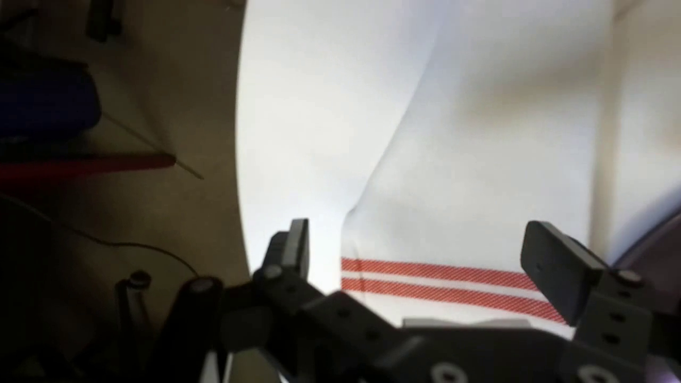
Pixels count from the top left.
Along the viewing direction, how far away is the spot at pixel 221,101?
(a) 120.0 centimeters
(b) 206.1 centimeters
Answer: a
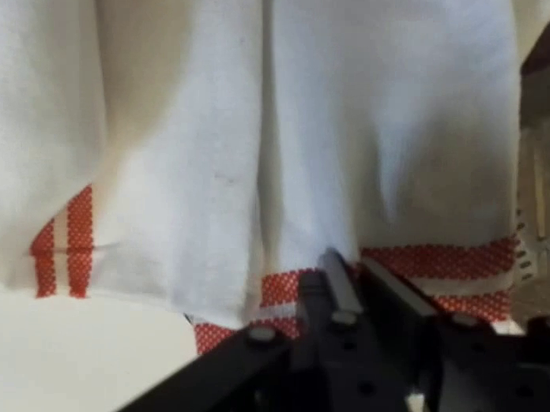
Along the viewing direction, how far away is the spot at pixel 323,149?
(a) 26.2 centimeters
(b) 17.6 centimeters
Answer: b
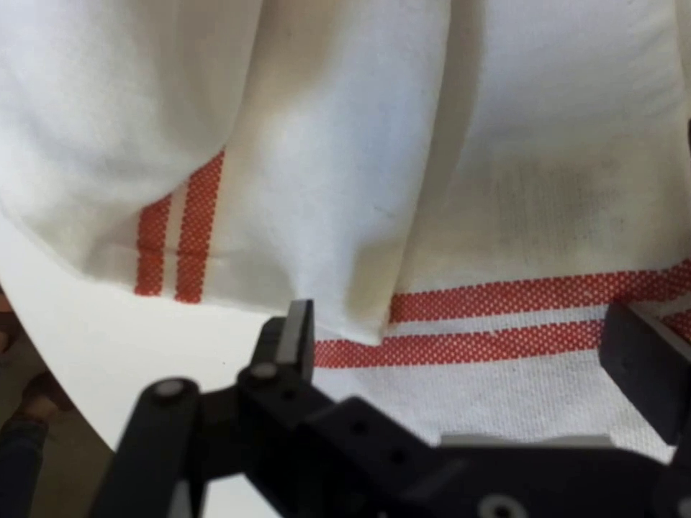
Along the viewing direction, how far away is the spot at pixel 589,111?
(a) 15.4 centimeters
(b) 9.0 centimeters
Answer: a
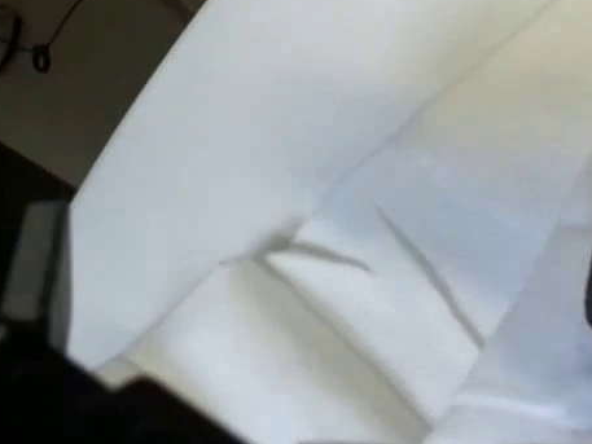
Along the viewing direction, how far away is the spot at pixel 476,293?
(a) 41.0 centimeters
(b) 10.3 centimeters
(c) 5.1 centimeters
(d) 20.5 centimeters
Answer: d
